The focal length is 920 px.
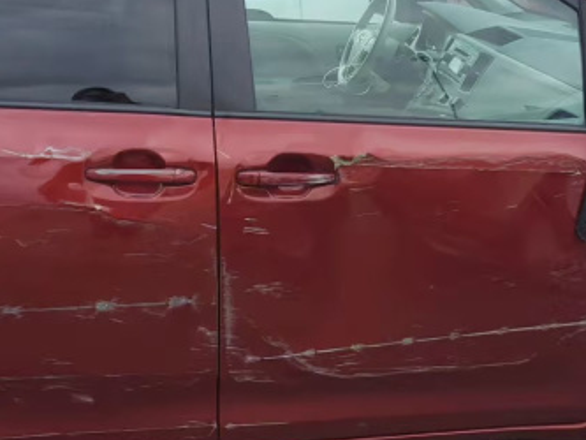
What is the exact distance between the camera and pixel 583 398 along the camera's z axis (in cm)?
266

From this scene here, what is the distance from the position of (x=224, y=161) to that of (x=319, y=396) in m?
0.72

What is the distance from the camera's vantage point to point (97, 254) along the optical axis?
88.3 inches

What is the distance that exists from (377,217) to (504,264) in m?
0.38

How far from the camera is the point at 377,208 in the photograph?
7.60 feet

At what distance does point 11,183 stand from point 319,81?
31.1 inches

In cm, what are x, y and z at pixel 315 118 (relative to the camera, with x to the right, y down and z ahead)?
(6, -25, 232)

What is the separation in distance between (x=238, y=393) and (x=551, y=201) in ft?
3.17

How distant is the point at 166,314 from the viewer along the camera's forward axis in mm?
2320

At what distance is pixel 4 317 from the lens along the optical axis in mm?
2281

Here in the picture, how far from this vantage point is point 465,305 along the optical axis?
2456 millimetres

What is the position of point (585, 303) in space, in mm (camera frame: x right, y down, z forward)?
(811, 234, 2510)

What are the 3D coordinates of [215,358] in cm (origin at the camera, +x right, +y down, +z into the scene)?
(-19, 35, 240)

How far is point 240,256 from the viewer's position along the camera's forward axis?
2.29 m

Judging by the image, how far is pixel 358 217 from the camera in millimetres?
2314

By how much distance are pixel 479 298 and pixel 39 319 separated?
43.8 inches

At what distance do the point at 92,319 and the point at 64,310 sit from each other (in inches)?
2.7

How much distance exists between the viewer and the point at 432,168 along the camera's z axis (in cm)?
232
